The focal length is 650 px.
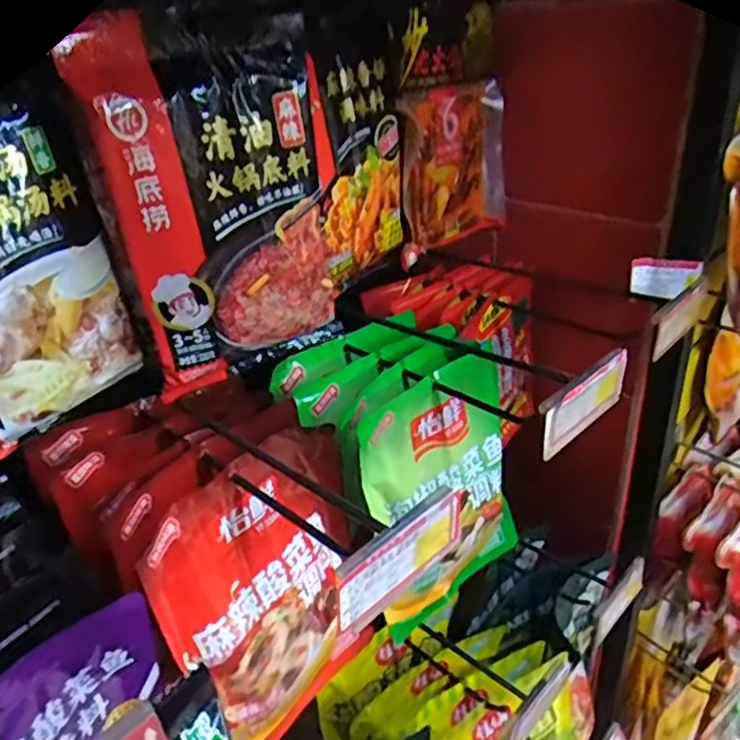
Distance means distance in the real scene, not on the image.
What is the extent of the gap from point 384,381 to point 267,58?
0.894 ft

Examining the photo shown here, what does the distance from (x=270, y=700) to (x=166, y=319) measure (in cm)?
30.1

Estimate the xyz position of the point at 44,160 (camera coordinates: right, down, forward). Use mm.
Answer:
(-189, -122, 379)

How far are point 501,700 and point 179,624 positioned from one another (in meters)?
0.377

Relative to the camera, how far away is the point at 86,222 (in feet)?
1.338

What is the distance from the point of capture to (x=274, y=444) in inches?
19.62

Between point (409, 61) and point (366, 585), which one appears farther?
point (409, 61)

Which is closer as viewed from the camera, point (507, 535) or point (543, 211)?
point (507, 535)

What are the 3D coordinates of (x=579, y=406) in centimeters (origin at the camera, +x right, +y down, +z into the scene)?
(14.3, 2.5, 44.4)

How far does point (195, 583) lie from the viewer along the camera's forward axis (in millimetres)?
441

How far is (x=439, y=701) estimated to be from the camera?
2.164ft

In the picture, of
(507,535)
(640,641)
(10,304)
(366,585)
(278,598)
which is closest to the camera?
(366,585)

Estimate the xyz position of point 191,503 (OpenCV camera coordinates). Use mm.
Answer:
(-119, 89, 437)

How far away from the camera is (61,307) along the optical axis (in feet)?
1.318

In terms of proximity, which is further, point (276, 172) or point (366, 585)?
point (276, 172)

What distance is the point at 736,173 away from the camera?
602 mm

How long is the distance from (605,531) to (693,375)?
0.238 m

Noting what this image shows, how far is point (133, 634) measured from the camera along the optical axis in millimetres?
389

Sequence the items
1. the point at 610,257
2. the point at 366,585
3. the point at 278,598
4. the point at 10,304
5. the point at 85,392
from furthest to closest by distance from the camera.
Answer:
the point at 610,257
the point at 278,598
the point at 85,392
the point at 10,304
the point at 366,585

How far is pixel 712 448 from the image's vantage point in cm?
93.3

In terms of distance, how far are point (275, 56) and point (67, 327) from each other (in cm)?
21.5

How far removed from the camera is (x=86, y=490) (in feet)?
1.636

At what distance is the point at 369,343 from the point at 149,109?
0.295m
